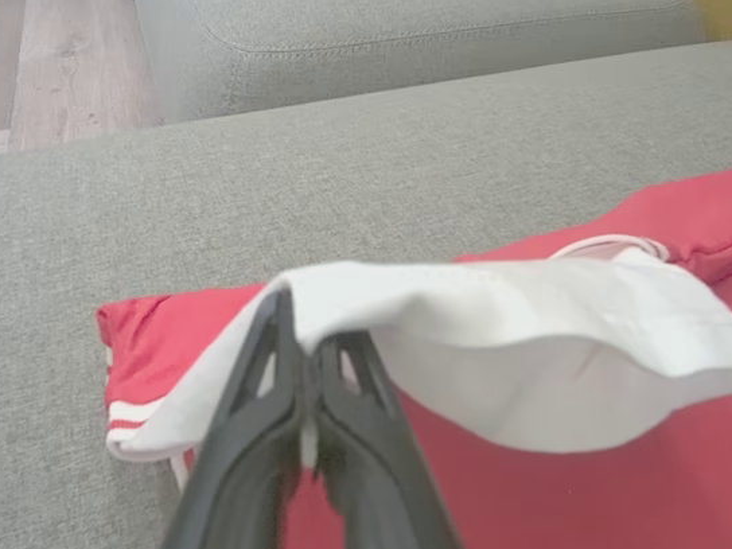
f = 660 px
Q: Compute the depth of the surface at (135,300) in camera coordinates.
A: 0.210 m from the camera.
Q: Roughly how much farther back than the surface at (643,310) is the surface at (711,524)?
A: Approximately 0.031 m.
Q: What distance is the surface at (100,350) from the camera at?
A: I'd estimate 0.232 m.
Q: The surface at (455,221) vs the surface at (729,509), which is nearer the lens?
A: The closer one is the surface at (729,509).
Q: Could you estimate how far the surface at (63,176) is from the camera?
A: Approximately 0.335 m.
Q: Distance between the surface at (711,524) and the surface at (729,509) please
A: About 0.006 m, straight-line.
